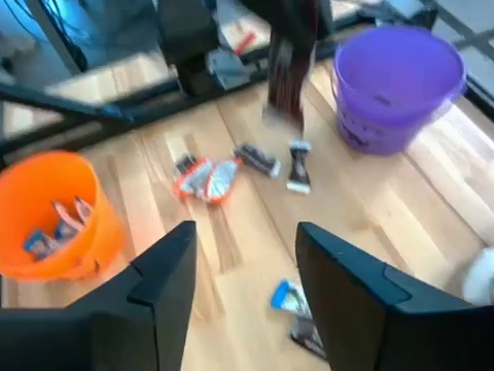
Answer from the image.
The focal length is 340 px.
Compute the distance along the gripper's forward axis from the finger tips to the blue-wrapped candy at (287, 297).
21.5 cm

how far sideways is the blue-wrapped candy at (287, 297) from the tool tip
6.2 cm to the right

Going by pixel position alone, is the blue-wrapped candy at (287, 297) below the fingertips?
yes

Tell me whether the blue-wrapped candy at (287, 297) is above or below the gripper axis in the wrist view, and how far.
19.8 cm down

